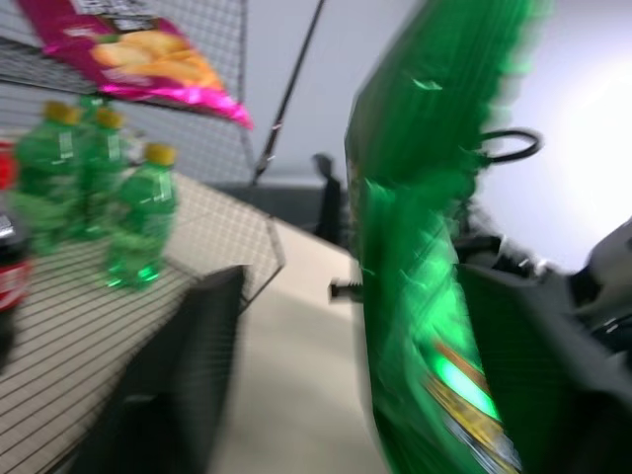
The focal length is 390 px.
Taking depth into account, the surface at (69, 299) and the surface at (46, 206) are 96 millimeters apart.
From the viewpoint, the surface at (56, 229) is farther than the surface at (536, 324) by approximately 333 millimeters.
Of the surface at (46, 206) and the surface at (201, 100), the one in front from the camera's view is the surface at (201, 100).
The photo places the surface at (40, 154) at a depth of 362 millimeters.
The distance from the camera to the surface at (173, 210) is 407 millimeters.
